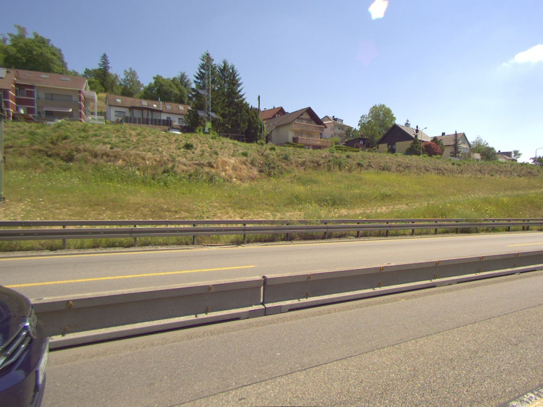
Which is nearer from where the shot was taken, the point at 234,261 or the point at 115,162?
the point at 234,261

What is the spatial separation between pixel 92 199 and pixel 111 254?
13.4 metres

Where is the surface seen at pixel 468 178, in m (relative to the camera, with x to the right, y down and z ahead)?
(31.78, -3.90, 52.10)

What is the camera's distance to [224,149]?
39060 mm

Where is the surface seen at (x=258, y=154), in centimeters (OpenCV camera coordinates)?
(-157, -594, 4250)

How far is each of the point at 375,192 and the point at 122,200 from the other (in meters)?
23.3

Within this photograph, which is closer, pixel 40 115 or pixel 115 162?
pixel 40 115

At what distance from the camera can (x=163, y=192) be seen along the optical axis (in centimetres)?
2630

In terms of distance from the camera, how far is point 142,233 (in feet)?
37.5

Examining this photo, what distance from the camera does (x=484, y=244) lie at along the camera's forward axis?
13.1 m

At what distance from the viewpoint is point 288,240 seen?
43.9 feet

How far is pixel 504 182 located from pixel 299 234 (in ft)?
169

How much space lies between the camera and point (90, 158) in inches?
1247

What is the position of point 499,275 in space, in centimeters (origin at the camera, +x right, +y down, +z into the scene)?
(507, 153, 714)

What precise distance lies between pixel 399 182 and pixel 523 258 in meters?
36.9

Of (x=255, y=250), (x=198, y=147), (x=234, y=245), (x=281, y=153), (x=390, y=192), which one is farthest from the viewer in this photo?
(x=281, y=153)

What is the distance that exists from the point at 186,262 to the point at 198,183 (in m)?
22.3

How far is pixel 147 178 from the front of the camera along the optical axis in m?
29.2

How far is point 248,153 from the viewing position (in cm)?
4169

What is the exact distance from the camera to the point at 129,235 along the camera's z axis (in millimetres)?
11887

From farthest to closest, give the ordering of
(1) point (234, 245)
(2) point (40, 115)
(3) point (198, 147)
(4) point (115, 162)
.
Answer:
1. (3) point (198, 147)
2. (4) point (115, 162)
3. (1) point (234, 245)
4. (2) point (40, 115)

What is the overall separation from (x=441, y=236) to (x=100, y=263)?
14660 millimetres

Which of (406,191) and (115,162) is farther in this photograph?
(406,191)
